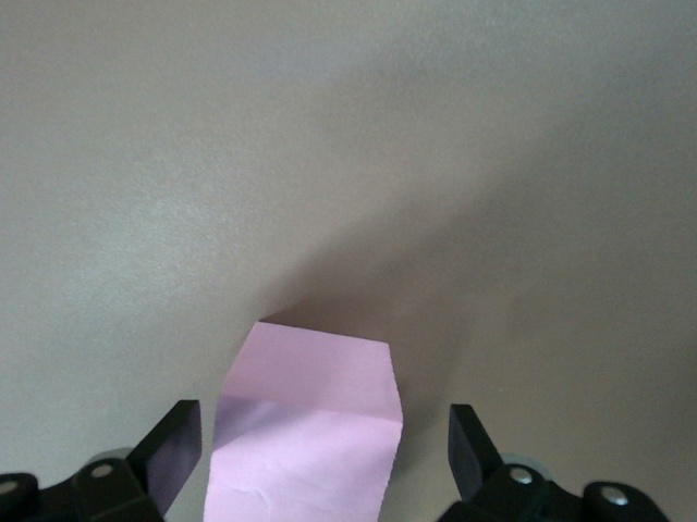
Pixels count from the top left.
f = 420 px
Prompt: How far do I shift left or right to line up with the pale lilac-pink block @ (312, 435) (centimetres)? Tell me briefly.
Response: Roughly 0.3 centimetres to the left.

